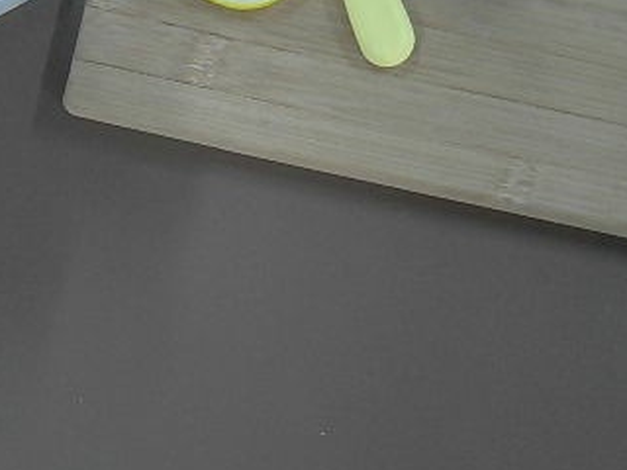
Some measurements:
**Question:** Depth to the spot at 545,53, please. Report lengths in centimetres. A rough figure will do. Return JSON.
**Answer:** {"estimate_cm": 39}

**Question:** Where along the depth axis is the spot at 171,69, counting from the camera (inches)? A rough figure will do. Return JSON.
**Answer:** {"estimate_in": 15}

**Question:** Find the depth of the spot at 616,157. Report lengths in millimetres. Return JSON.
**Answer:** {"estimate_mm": 391}

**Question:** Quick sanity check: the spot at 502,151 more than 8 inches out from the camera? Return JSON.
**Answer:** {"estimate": true}

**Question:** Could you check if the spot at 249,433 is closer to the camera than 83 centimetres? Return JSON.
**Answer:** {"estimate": true}

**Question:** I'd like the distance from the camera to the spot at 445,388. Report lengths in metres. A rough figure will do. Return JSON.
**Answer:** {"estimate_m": 0.38}

